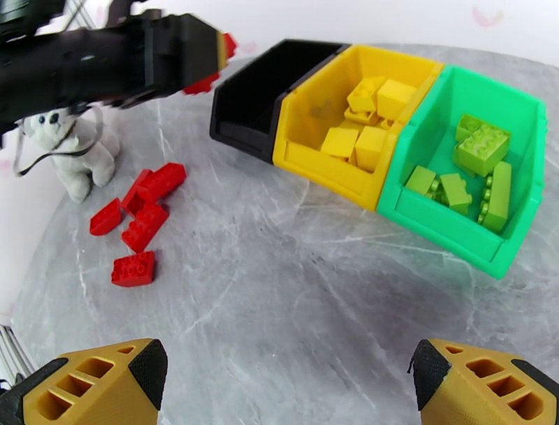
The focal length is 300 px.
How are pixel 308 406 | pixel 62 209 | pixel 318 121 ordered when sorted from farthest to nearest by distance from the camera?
pixel 62 209 → pixel 318 121 → pixel 308 406

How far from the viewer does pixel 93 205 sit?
431 millimetres

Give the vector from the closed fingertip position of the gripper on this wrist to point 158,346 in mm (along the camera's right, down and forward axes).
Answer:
(-47, -3, -3)

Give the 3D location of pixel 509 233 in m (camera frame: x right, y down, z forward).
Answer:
(0.166, 0.014, 0.170)

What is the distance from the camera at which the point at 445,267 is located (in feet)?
0.711

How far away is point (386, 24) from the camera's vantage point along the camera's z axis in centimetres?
41.7

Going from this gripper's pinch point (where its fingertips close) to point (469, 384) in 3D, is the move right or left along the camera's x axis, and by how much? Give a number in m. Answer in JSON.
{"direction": "right", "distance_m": 0.048}

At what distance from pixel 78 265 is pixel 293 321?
0.350 metres

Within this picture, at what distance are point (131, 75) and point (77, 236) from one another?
37.1cm

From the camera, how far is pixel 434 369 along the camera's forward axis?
0.252ft

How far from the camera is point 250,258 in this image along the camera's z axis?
279 millimetres

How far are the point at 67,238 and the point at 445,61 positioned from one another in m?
0.713

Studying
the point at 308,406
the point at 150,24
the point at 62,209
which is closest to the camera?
the point at 150,24

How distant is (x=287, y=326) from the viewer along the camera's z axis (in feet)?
0.758

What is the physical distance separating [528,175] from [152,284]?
0.377 m

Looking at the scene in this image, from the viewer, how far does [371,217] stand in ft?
0.871

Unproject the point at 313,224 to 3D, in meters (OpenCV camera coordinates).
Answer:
(0.025, 0.010, 0.280)

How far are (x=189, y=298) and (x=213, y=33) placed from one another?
0.788 ft

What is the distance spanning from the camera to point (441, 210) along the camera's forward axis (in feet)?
0.646

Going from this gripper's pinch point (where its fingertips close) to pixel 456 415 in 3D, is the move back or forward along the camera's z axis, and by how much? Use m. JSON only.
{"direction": "back", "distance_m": 0.031}

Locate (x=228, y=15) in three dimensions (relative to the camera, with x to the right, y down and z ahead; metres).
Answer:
(-0.118, -0.399, 0.480)

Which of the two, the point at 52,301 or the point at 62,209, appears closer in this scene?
the point at 52,301

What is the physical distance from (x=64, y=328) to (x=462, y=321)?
476mm

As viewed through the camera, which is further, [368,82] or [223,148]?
[223,148]

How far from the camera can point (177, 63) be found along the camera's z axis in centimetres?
17.7

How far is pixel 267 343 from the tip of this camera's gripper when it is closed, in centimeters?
15.0

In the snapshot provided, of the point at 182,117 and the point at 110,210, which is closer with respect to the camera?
the point at 110,210
